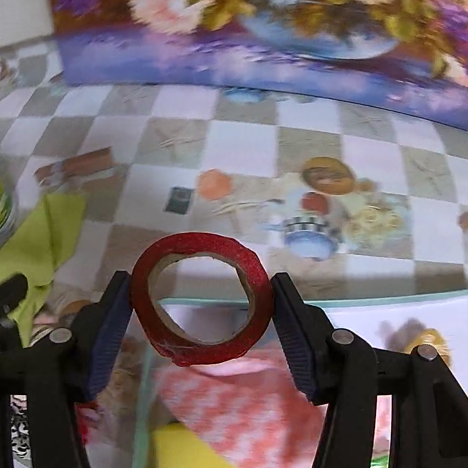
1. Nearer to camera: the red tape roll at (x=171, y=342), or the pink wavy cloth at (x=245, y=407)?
Depth-wise, of the red tape roll at (x=171, y=342) and the pink wavy cloth at (x=245, y=407), the nearer is the red tape roll.
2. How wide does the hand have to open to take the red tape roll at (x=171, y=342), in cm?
The breadth of the red tape roll at (x=171, y=342) is about 5.1 centimeters.
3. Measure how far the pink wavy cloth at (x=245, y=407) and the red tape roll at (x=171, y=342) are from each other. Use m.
The distance separating the pink wavy cloth at (x=245, y=407) and the red tape roll at (x=171, y=342) is roughly 0.079 meters.
